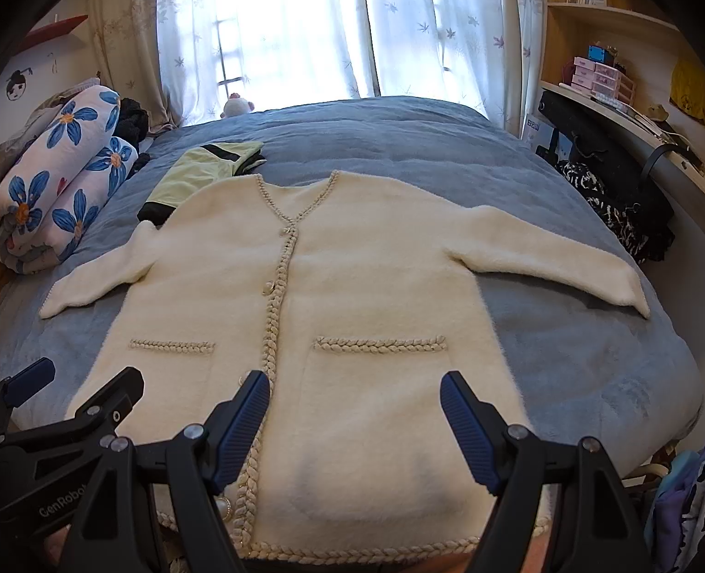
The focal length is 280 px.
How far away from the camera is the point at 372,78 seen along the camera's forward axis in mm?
1073

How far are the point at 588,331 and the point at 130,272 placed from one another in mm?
731

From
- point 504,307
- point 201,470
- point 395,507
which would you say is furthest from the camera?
point 504,307

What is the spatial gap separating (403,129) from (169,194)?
0.695 m

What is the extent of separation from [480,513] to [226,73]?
177.2 cm

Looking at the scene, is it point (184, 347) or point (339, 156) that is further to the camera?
point (339, 156)

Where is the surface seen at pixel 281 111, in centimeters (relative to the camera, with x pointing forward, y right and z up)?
(105.9, -31.9, 78.6)

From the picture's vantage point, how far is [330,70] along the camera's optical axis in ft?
3.429

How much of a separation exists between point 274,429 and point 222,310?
0.177 metres

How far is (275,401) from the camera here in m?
0.242

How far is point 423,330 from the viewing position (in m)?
0.300

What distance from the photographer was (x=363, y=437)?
210 mm

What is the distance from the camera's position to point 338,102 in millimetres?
1087

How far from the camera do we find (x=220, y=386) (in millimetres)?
251

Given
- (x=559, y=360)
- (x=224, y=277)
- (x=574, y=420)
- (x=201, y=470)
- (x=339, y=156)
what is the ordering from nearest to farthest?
(x=201, y=470), (x=574, y=420), (x=559, y=360), (x=224, y=277), (x=339, y=156)

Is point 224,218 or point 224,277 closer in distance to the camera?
point 224,277

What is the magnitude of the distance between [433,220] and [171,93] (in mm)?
1508

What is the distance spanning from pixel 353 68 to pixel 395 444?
1.425m

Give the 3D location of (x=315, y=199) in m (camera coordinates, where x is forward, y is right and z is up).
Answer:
(0.514, -0.069, 0.165)

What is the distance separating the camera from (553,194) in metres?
0.534

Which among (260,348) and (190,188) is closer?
(260,348)

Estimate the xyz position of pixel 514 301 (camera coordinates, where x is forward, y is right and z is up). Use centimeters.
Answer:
(33.1, 21.5, -1.8)

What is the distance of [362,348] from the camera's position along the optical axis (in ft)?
0.931
